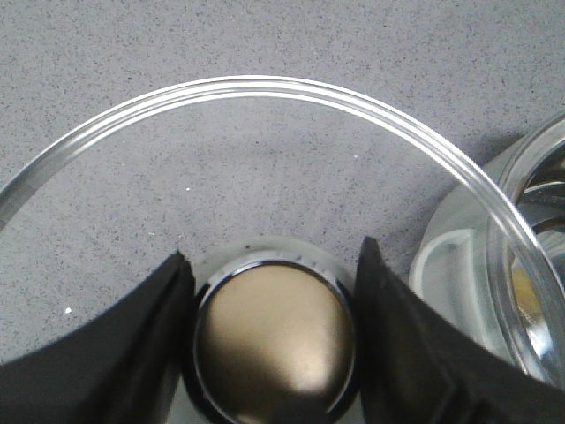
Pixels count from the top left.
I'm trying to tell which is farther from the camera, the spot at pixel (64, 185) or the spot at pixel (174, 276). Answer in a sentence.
The spot at pixel (64, 185) is more distant.
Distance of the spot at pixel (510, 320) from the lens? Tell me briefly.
Estimated at 8.4 in.
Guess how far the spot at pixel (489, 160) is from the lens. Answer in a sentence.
I'd estimate 15.8 in.
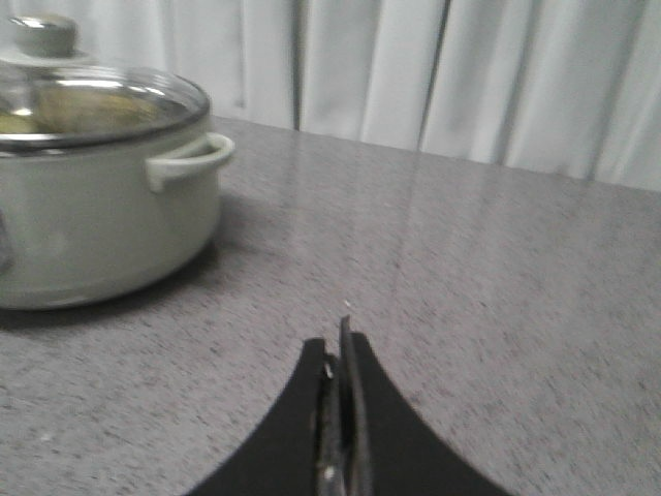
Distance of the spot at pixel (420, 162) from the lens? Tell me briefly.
Estimated at 28.4 in.
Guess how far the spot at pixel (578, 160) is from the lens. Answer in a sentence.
I'd estimate 27.7 in.
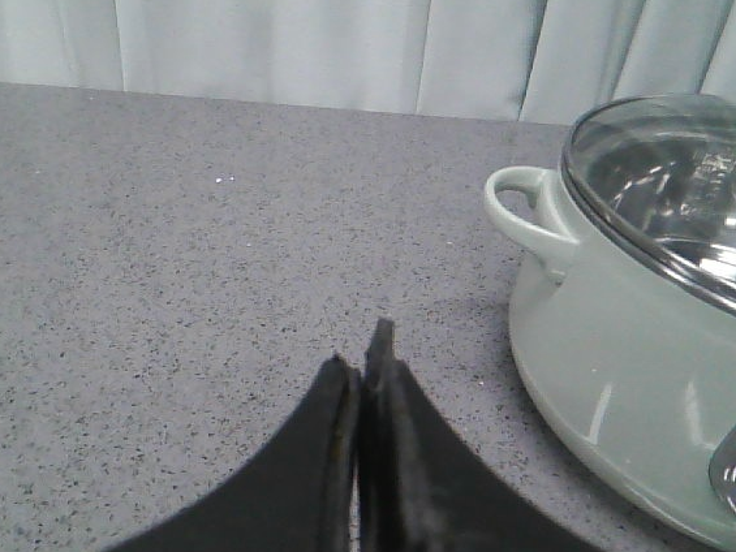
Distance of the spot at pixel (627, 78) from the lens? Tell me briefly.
Estimated at 27.3 in.
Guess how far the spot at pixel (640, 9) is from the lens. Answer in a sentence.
I'd estimate 25.7 in.
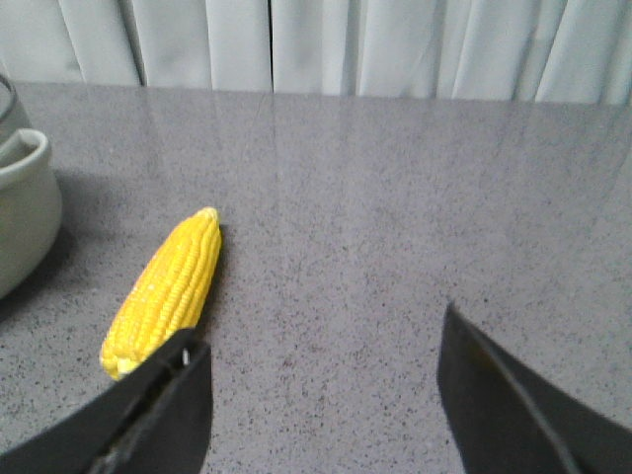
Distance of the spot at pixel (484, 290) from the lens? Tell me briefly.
Estimated at 15.9 in.
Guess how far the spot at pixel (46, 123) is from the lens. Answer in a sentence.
I'd estimate 24.8 in.
